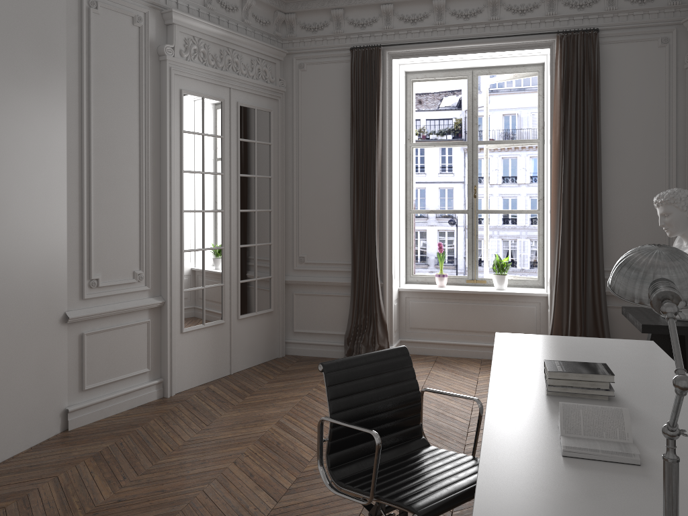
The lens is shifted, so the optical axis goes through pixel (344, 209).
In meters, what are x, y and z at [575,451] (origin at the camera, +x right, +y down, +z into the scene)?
(0.73, 0.76, 1.87)

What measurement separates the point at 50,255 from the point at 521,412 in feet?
10.4

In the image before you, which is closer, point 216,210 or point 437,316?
point 216,210

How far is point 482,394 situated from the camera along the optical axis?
4.86 metres

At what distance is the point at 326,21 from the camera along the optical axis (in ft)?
19.9

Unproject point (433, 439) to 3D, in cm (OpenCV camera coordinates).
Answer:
(59, 152, 392)

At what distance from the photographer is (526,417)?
7.30 feet

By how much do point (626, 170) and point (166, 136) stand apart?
4.01 m

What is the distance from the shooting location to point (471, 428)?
4122 millimetres

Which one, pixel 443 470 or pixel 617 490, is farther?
pixel 443 470

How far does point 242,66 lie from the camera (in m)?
5.58

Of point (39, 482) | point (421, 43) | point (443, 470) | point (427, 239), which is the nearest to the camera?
point (443, 470)

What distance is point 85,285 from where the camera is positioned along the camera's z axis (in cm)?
423

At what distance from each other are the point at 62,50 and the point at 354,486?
11.4ft

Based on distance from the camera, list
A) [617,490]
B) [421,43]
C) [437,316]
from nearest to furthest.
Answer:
[617,490] < [421,43] < [437,316]

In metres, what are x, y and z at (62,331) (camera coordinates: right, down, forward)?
(-1.93, 0.84, 4.07)

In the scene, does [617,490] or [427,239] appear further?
[427,239]

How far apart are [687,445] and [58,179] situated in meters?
3.84

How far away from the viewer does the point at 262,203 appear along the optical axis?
585 centimetres

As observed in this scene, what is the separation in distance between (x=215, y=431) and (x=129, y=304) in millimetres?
1187

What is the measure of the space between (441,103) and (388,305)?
4.39 metres

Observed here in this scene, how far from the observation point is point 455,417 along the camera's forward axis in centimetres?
434

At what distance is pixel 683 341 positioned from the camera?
14.2 feet
